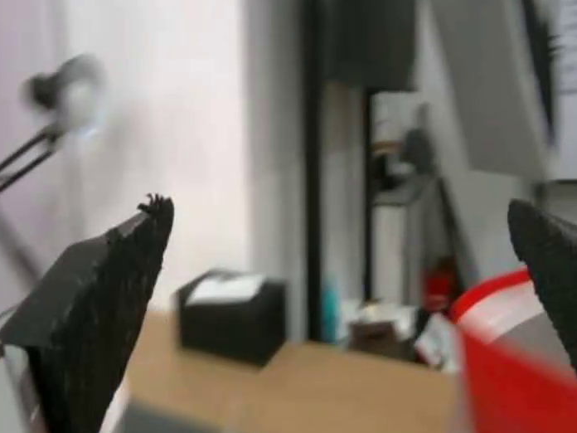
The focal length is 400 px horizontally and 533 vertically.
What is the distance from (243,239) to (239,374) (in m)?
0.23

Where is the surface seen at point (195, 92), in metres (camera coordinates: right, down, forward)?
(-0.199, -0.200, 0.879)

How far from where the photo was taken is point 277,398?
68.0 centimetres

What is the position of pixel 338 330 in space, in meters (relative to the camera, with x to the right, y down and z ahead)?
(0.144, 0.243, 1.141)

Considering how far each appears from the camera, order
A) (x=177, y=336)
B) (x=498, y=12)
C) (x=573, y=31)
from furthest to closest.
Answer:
(x=573, y=31)
(x=498, y=12)
(x=177, y=336)

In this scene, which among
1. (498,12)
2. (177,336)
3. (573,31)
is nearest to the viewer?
(177,336)

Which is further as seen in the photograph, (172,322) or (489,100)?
(489,100)

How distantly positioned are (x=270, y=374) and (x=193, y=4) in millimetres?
582

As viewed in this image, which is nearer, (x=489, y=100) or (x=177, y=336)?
(x=177, y=336)

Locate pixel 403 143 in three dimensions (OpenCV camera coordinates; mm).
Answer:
(743, -353, 2567)

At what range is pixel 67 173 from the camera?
103.1 cm

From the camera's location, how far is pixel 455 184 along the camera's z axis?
2.65 m

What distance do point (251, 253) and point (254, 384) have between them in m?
0.24

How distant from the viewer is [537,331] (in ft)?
0.84

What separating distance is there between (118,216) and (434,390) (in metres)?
0.78

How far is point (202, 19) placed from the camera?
0.84 meters

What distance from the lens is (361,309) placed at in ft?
4.10

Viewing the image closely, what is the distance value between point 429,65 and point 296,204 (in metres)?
1.95

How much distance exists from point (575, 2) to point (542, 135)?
3.633 ft

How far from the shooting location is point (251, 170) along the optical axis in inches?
34.27

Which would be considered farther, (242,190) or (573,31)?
(573,31)

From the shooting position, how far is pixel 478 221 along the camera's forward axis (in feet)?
8.58

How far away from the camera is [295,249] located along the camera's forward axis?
1.06 m
